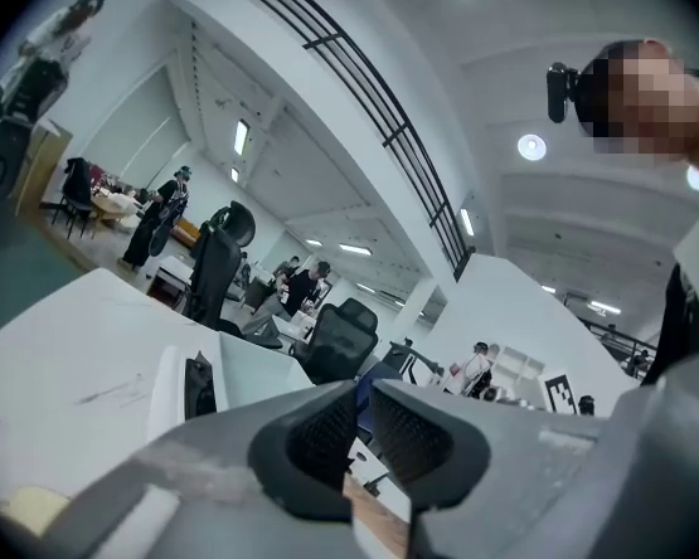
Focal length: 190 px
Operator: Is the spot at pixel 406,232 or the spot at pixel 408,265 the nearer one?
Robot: The spot at pixel 406,232
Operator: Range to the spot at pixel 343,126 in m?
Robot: Approximately 1.60 meters
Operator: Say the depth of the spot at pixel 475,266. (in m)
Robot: Approximately 3.64 meters
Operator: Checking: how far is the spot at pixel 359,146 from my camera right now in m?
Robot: Approximately 1.76 meters
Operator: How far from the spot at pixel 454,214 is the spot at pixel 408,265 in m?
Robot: Approximately 1.36 meters
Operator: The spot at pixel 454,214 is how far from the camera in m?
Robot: Approximately 3.31 meters
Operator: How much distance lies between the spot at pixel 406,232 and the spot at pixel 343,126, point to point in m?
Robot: Approximately 1.50 meters
